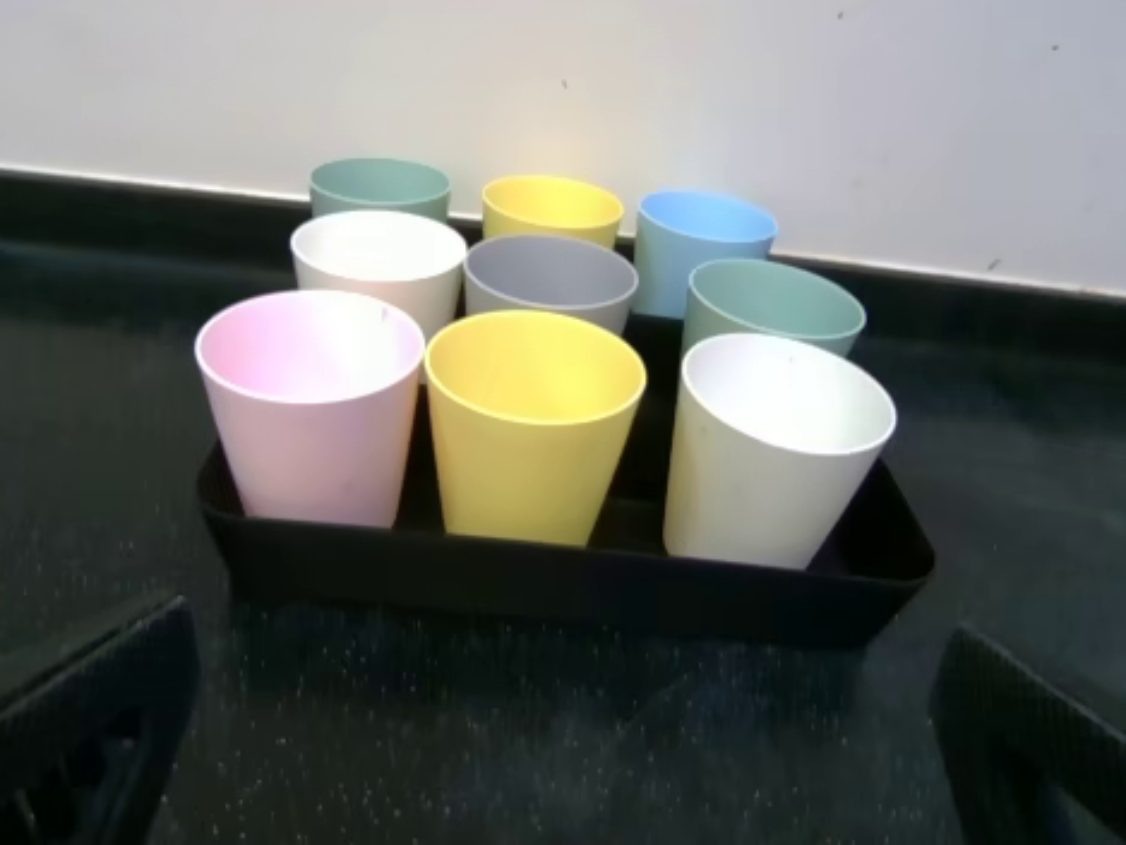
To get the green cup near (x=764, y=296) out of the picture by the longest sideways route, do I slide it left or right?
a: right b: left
b
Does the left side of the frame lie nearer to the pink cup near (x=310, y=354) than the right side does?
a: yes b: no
a
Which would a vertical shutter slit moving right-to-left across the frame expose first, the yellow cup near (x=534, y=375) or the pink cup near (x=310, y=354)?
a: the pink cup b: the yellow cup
b
